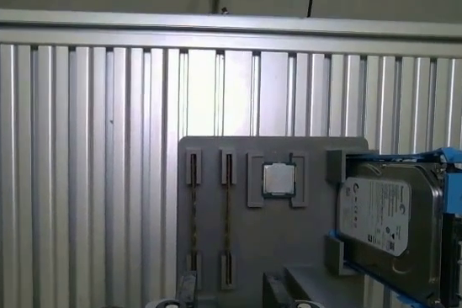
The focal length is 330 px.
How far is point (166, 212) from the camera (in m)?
0.36
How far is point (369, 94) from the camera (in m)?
0.36
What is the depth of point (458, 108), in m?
0.37
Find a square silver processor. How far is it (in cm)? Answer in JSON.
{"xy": [278, 174], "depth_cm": 34.7}
